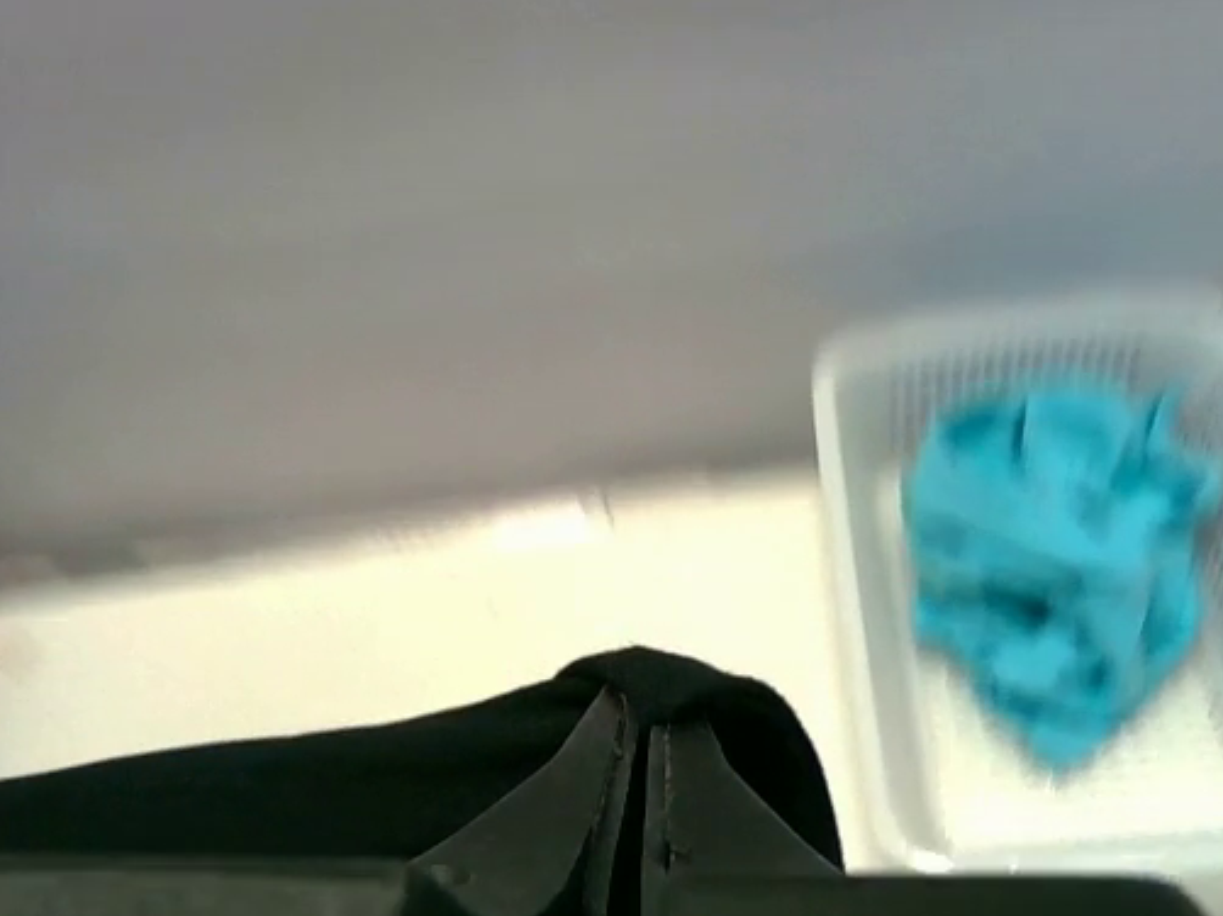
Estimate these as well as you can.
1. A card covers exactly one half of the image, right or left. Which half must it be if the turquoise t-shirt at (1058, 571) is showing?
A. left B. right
A
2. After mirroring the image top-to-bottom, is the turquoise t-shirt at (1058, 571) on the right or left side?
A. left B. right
B
